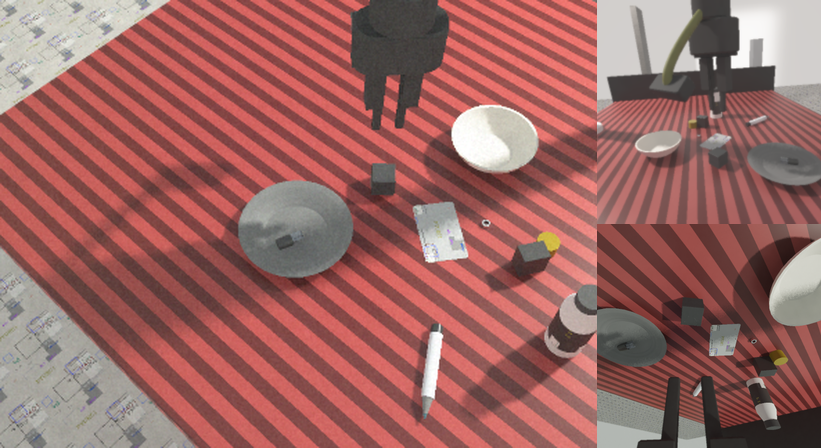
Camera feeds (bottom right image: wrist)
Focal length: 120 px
left or right from the gripper to the nut - right
the card depth - 0.247 m
depth of the block at column 692, row 311 - 0.172 m
the card left/right from fingers - 0.068 m right
TCP advance needed to reach the plate at column 622, row 330 - 0.124 m
Euclidean distance to the plug from fingertips - 0.182 m
distance, fingertips to the cylinder - 0.234 m
